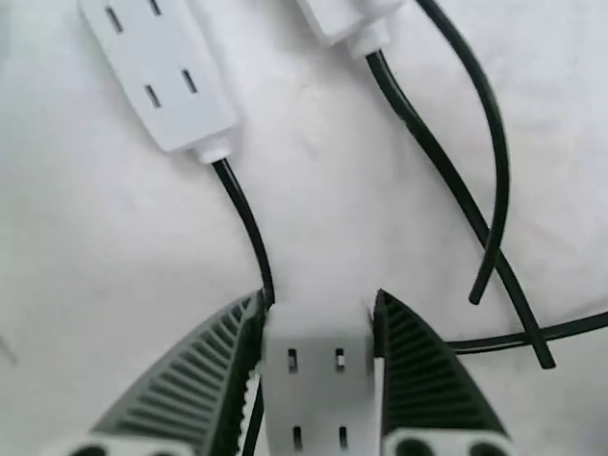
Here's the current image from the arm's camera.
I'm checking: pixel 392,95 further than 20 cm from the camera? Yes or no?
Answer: No
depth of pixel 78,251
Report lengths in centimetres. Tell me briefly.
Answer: About 15.5 cm.
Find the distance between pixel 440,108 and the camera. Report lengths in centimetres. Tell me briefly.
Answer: Somewhere near 13.4 cm.
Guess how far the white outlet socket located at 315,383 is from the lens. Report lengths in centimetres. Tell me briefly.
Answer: Roughly 12.0 cm.
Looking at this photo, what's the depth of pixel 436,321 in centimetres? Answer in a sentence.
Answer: I'd say 17.2 cm.
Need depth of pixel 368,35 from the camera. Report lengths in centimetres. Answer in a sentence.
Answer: I'd say 12.1 cm.
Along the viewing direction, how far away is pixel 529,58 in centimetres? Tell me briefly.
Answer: 12.8 cm, roughly.
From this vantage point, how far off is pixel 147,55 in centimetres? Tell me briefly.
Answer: Around 11.7 cm.
